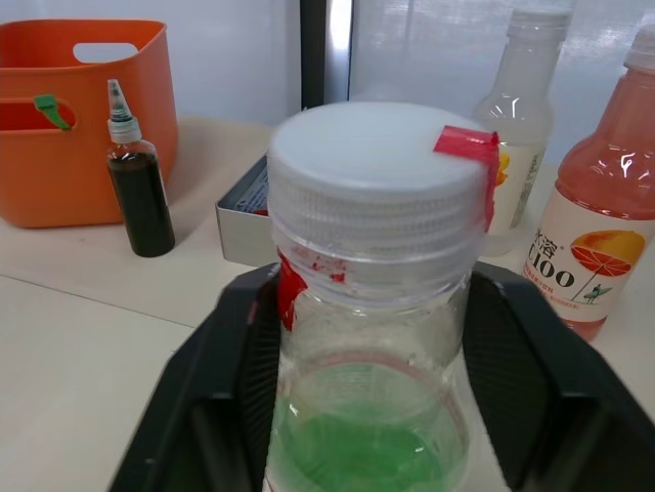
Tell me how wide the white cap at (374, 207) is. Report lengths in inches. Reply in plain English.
1.5 inches

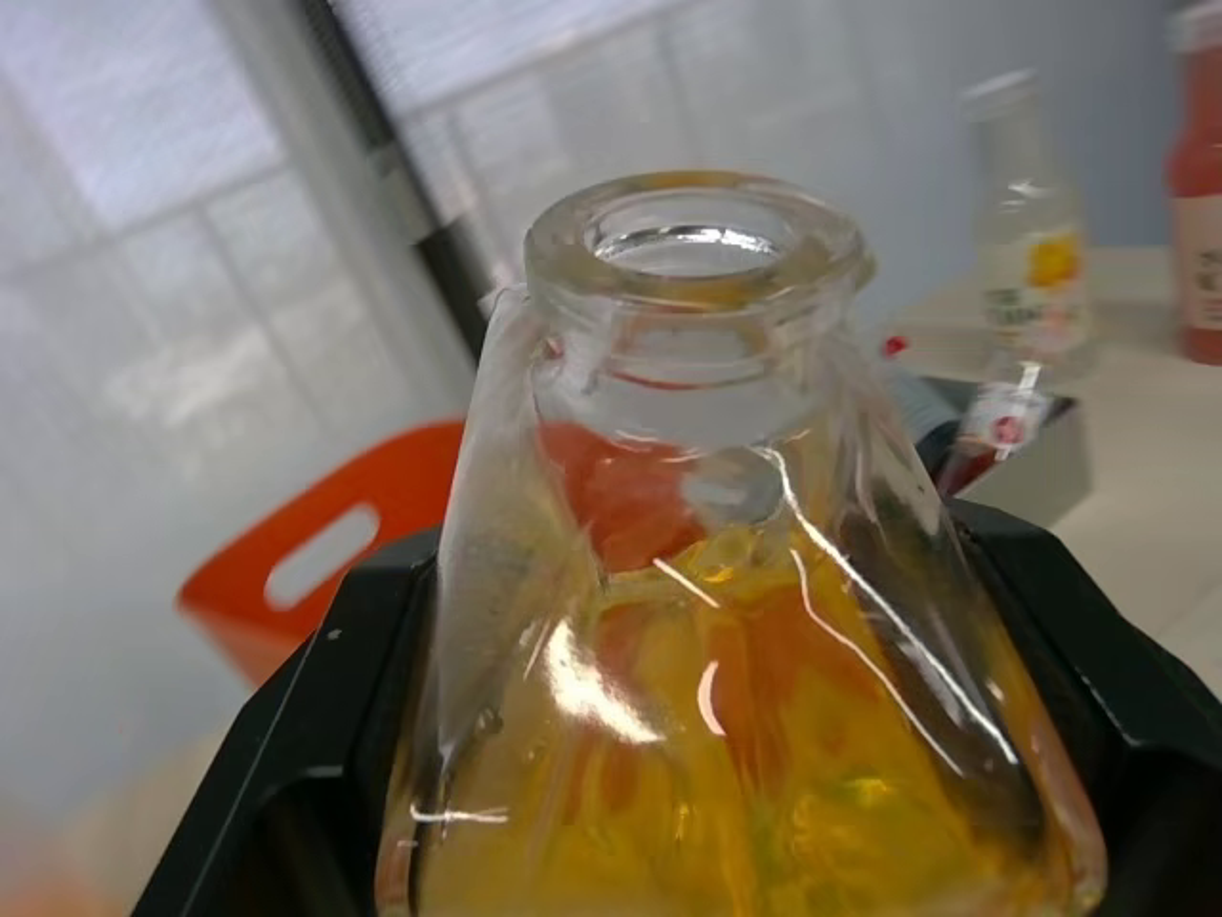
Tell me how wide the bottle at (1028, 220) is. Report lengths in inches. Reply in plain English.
2.4 inches

